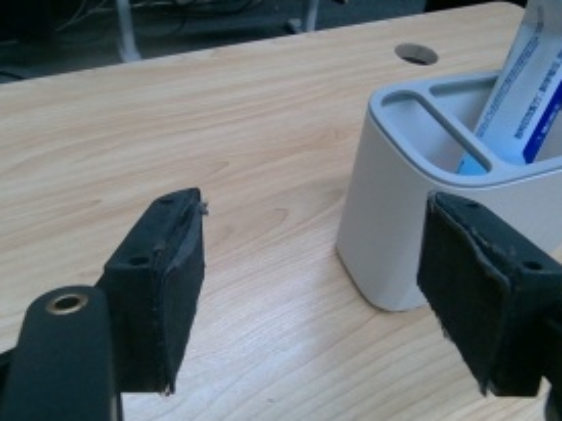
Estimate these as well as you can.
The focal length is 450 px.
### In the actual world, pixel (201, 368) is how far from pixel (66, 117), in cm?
24.9 centimetres

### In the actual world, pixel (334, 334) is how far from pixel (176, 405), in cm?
9.3 centimetres

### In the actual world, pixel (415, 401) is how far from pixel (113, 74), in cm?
37.2 centimetres

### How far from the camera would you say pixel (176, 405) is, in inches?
8.7 inches

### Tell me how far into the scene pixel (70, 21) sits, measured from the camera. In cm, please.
170.9 centimetres

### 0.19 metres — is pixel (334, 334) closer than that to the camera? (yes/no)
no

